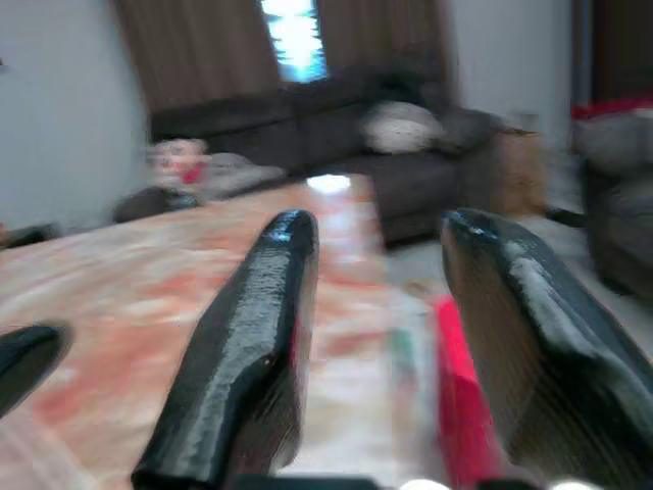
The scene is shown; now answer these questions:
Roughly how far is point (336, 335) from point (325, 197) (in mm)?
387

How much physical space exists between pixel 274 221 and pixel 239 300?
28 millimetres

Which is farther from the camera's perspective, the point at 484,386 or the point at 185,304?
the point at 185,304

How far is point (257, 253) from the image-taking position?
0.234 feet

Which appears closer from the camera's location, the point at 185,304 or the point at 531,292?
the point at 531,292

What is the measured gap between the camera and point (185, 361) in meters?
0.06

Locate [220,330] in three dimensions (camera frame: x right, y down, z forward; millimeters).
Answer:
(-14, 13, 58)

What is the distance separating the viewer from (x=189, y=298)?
449mm

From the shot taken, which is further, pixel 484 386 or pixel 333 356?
pixel 333 356

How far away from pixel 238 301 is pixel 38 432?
33.7cm

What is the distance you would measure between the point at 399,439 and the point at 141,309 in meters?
0.33

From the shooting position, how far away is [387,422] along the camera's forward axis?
0.796 feet

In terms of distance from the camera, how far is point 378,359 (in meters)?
0.29

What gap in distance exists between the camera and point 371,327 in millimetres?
330

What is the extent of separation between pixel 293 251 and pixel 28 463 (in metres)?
0.32

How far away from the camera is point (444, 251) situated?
98mm

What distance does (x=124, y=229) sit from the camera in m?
0.83

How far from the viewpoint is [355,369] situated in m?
0.29

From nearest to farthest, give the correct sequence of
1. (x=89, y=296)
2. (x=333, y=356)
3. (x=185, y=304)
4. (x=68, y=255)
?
(x=333, y=356), (x=185, y=304), (x=89, y=296), (x=68, y=255)

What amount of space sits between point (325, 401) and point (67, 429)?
191mm

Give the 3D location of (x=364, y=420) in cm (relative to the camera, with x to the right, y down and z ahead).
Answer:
(2.5, 11.0, 24.7)

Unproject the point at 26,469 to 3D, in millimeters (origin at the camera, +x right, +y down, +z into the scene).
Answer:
(-195, 152, 273)

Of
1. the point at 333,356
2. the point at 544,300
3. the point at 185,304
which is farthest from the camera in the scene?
the point at 185,304
